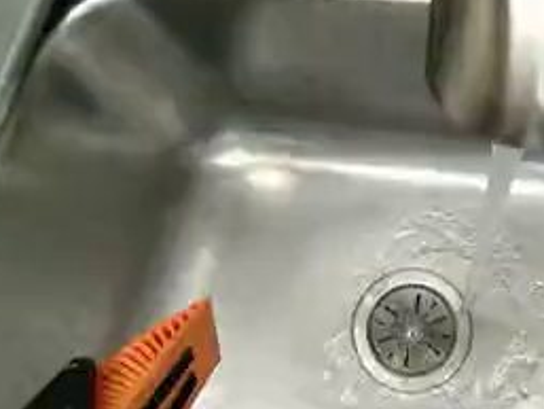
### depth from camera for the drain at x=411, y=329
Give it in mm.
454

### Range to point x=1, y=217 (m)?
0.394

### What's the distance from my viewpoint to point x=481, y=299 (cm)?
43.9

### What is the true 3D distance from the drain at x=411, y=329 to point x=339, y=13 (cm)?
28.1

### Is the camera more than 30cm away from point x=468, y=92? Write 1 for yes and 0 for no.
0

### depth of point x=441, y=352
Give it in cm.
43.8

